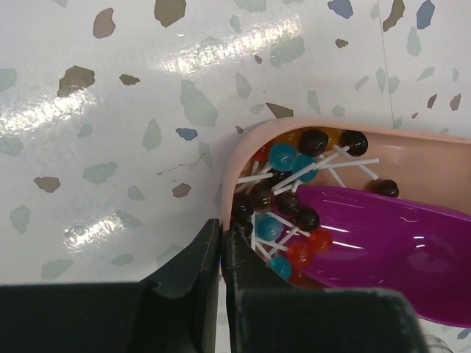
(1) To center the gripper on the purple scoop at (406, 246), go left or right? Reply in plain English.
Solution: Relative to my fingers, the purple scoop at (406, 246) is on my right.
